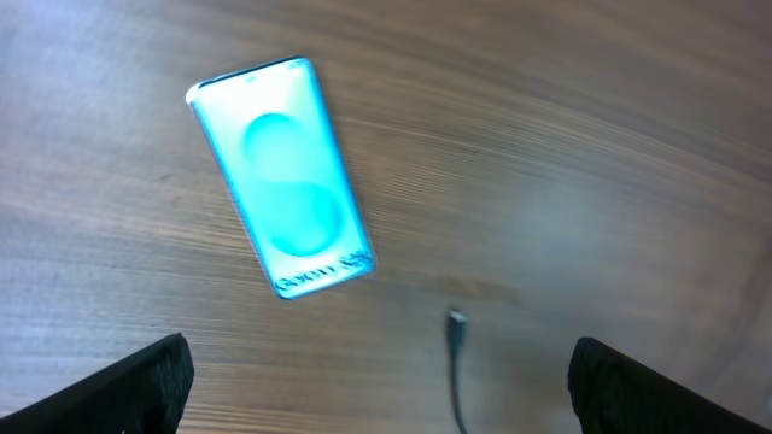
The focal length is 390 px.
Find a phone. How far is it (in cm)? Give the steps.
Pixel: (258, 109)
Opposite edges: (245, 70), (322, 287)
Span in pixels = √((322 − 245)² + (287 − 70)²) = 230 px
True span ≈ 14.6 cm
Depth = focal length × true span / span in pixels = 390 × 14.6 / 230 = 24.8 cm
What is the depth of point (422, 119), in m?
0.261
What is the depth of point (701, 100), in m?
0.309
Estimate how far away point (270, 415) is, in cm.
29.8
